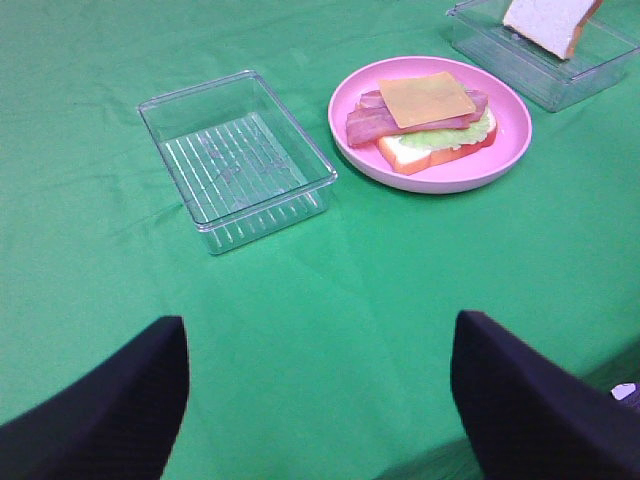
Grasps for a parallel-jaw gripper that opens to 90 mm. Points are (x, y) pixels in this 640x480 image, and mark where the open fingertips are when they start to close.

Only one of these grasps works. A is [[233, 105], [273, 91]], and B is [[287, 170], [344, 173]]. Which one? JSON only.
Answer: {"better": "B", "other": "finger_hits_object"}

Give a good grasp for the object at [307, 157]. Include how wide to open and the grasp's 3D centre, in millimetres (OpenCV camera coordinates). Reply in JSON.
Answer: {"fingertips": [[263, 139], [298, 119]], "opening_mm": 49, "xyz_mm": [-39, -96, 529]}

